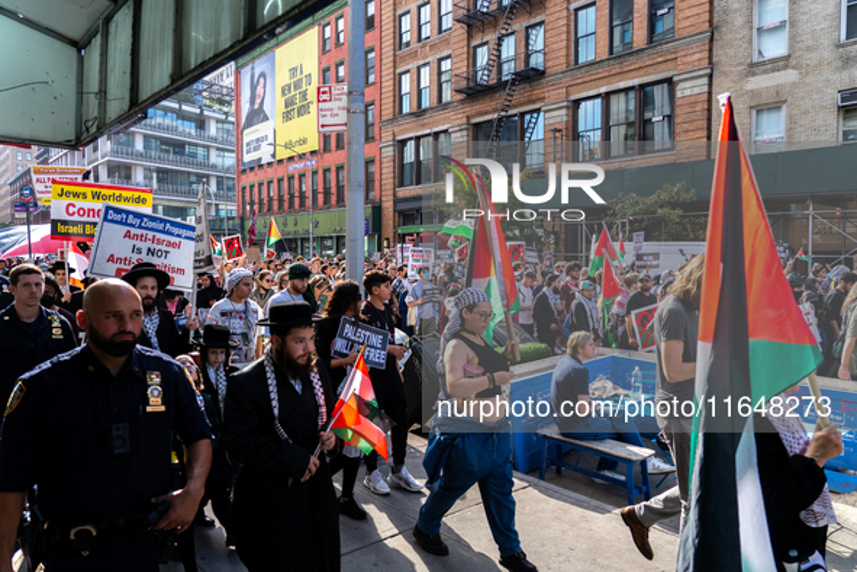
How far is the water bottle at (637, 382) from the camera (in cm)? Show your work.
Opposite edges: (636, 365), (636, 399)
Physical size ≈ 31.2 cm
Size in pixels = 399 − 365 = 34 px
Focal length ≈ 600 px
Distance from the camera = focal length × physical size ÷ size in pixels = 600 × 31.2 ÷ 34 = 550.6 cm
